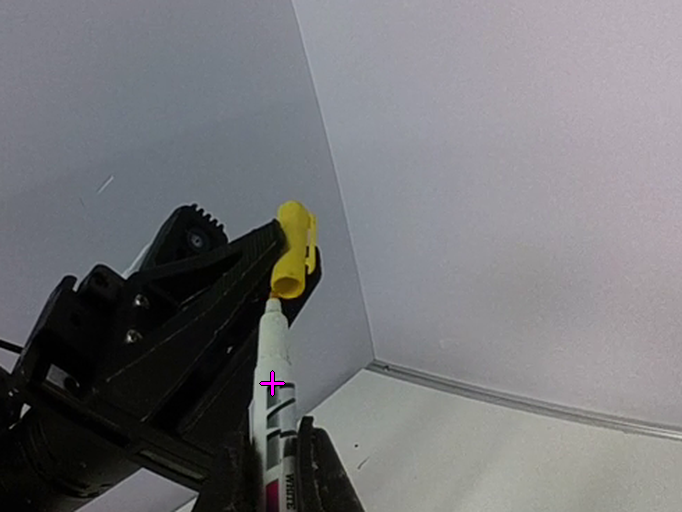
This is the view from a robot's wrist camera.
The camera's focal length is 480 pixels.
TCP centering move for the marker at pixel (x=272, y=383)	2mm to the left, 4mm up
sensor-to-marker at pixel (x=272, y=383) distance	106mm
